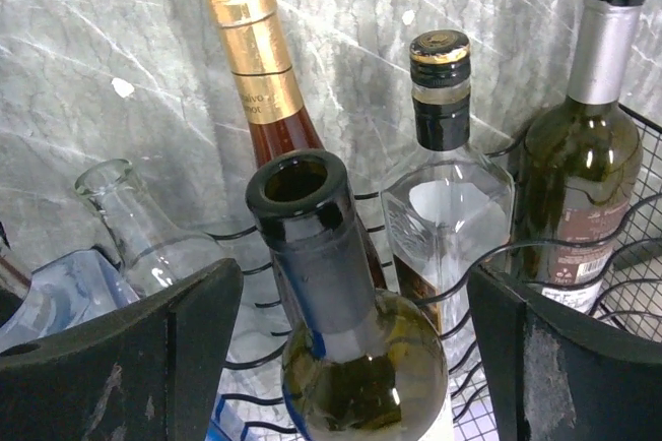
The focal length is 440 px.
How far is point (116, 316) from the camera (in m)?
0.093
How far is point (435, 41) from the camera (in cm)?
20.5
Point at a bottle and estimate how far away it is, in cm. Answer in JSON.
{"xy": [365, 362], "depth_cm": 16.5}
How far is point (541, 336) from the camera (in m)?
0.083
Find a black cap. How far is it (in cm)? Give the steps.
Location: (440, 51)
Opposite edges: (411, 60), (469, 57)
Apparent size = √((469 - 411)² + (60 - 57)²) = 58 px
True size ≈ 2.7 cm
Depth = focal length · true size / apparent size = 440 · 2.7 / 58 = 20.5 cm
